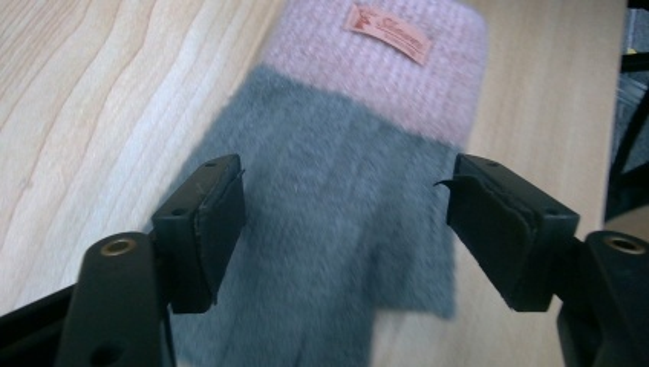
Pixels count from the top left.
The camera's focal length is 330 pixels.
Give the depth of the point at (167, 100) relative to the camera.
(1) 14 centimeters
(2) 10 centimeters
1
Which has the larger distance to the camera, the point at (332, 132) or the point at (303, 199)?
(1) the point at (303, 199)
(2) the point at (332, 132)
2
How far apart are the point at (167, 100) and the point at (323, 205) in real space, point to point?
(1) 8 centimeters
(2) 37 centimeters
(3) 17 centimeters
1
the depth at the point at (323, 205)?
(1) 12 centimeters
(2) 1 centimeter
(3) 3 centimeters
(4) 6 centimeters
1
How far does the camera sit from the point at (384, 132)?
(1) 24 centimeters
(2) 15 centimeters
2
